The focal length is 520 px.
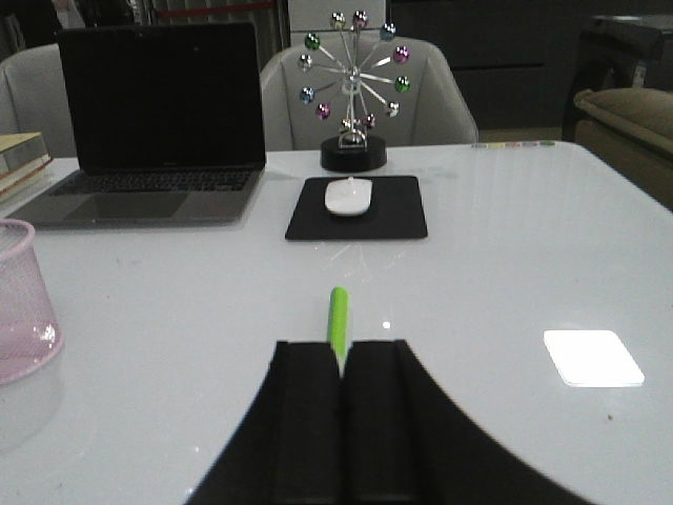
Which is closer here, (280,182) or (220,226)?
(220,226)

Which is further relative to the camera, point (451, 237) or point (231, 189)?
point (231, 189)

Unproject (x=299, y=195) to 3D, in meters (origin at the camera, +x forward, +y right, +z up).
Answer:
(0.715, -0.047, 0.063)

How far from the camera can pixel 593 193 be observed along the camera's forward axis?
26.50 inches

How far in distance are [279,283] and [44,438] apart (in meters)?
0.230

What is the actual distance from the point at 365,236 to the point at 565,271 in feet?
0.683

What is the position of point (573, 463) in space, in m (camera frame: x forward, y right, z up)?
(0.308, 0.142, -0.131)

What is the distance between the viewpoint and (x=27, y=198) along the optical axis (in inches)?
29.50

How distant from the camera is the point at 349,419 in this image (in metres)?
0.093

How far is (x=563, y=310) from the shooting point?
44.3 cm

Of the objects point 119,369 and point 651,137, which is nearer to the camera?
point 119,369

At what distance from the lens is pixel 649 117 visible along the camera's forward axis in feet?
4.300

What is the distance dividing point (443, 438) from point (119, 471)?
0.299 meters

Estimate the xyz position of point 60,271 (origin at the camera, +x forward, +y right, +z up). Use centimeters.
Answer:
(54.7, -28.6, -3.3)

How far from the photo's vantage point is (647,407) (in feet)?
1.124

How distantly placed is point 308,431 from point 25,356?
391 mm

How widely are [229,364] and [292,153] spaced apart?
0.545 metres

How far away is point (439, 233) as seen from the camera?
590 mm

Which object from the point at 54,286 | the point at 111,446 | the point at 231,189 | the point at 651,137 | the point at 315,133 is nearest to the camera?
the point at 111,446

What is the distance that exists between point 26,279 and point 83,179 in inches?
17.22

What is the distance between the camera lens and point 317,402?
9.4 cm

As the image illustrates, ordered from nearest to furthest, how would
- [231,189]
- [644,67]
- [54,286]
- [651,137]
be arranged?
[54,286], [231,189], [651,137], [644,67]

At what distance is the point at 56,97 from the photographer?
1161 mm
